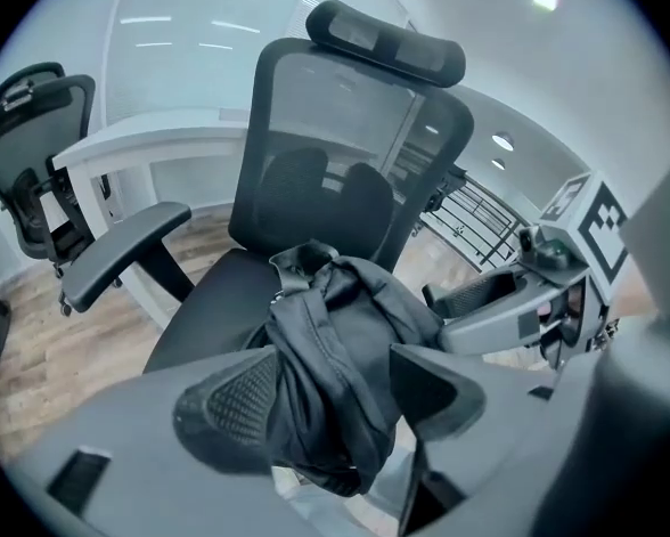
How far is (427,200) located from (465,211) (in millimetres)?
2477

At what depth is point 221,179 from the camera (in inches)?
42.17

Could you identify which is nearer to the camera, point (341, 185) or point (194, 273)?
point (341, 185)

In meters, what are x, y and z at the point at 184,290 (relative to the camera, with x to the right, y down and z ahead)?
(-0.334, 0.051, 0.306)

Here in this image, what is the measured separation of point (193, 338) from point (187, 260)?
0.827m

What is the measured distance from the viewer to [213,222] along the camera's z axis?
1.061m

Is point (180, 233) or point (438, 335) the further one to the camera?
point (180, 233)

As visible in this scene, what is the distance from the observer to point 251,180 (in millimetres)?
340

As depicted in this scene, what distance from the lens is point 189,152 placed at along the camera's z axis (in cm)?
26.7

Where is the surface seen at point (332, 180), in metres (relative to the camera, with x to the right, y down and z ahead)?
(-0.006, -0.199, 0.360)

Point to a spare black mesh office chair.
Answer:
(37, 157)

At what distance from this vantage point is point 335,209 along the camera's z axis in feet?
1.284

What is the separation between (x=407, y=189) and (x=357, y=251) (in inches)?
7.80

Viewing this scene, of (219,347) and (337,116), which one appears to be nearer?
(219,347)

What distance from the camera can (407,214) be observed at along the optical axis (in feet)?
1.286

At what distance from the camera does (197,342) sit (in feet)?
0.820

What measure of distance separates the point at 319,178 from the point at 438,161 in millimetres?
285

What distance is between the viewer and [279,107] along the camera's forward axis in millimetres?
277
